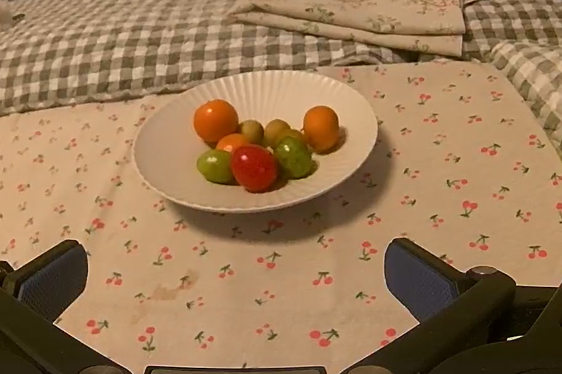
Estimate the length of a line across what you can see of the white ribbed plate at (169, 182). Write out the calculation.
Actual size ≈ 20.9 cm
Edge pixels: (135, 162), (377, 122)
Size in the image = √((377 − 135)² + (162 − 122)²) = 245 px
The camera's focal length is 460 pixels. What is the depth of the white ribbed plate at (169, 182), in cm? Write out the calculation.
Depth = focal length × actual size ÷ size in the image = 460 × 20.9 ÷ 245 = 39.2 cm
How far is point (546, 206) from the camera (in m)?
0.285
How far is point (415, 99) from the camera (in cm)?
45.0
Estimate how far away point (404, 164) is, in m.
0.380
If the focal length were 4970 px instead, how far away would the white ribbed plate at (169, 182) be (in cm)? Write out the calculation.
Depth = focal length × actual size ÷ size in the image = 4970 × 20.9 ÷ 245 = 424.0 cm
